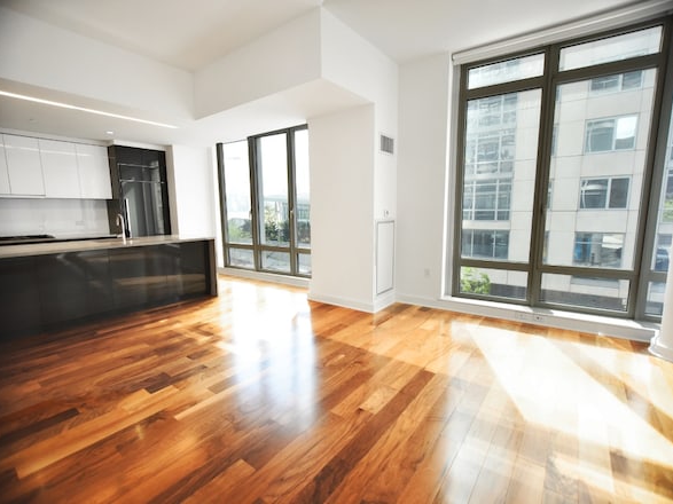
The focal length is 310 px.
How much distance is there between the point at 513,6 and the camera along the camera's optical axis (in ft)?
9.01

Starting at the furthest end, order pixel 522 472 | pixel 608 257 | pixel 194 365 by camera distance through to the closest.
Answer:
pixel 608 257
pixel 194 365
pixel 522 472

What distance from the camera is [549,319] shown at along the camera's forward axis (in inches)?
130

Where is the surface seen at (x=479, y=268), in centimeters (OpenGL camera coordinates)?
(182, -21, -389)

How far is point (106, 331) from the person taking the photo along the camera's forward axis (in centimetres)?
336

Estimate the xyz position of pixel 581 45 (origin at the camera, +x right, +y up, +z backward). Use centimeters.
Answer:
(250, 211, -310)

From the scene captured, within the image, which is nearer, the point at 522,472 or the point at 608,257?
the point at 522,472

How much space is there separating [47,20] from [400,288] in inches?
187

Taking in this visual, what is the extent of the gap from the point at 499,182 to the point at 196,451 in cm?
386

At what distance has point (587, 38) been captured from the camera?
302cm

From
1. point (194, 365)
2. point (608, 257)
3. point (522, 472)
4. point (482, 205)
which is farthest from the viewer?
point (482, 205)

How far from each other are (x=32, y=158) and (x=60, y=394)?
4.32 meters

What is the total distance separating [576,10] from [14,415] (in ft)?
17.7

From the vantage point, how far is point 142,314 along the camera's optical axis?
12.9 feet

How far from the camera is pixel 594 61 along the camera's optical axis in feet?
10.0

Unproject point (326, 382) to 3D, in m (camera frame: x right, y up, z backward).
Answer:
(-0.08, -0.97, -2.30)

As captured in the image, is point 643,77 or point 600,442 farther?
point 643,77

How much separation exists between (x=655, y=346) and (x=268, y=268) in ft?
17.3

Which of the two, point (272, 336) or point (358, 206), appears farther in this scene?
point (358, 206)

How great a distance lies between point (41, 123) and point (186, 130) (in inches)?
68.8

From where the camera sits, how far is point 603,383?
2214 mm

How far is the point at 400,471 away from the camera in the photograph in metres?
1.50

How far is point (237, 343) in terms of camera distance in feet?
9.93
